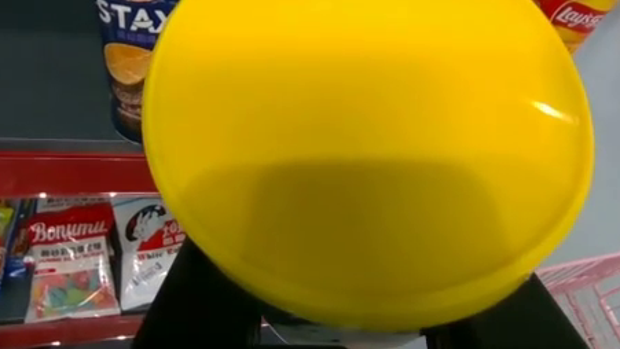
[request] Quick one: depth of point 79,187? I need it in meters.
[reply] Point 79,187 sits about 0.370 m away.
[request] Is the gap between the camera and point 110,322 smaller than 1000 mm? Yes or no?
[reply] Yes.
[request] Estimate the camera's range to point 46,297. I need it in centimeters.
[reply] Close to 67.0 cm.
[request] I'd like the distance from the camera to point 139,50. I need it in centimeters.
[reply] Its depth is about 28.8 cm.
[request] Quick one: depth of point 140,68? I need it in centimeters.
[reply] That's 29.9 cm.
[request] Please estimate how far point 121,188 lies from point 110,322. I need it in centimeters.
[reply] About 40.1 cm.
